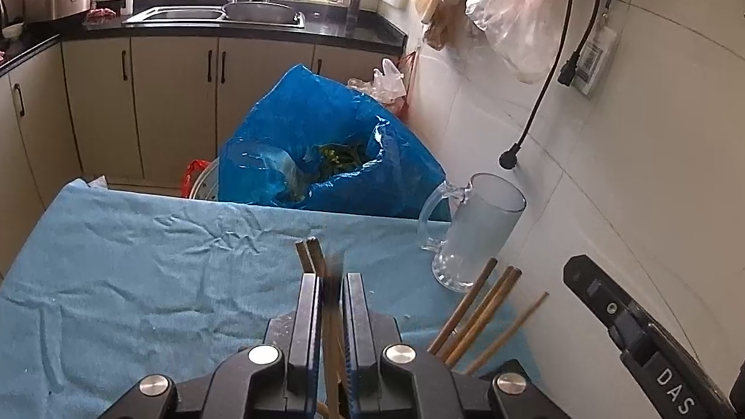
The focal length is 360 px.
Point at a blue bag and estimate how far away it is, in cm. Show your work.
Position in the image: (276, 161)
Endpoints: (236, 131), (426, 149)
Apparent size = sqrt((426 - 236)^2 + (149 - 131)^2) = 191 px
Actual size ≈ 39.8 cm
Distance = focal length * actual size / apparent size = 360 * 39.8 / 191 = 75.0 cm
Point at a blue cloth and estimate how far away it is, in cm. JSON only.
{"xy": [124, 286], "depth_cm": 36.8}
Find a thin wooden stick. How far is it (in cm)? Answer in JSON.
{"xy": [469, 297], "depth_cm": 23.8}
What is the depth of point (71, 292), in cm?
33.8
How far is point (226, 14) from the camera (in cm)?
132.3
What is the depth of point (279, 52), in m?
1.27
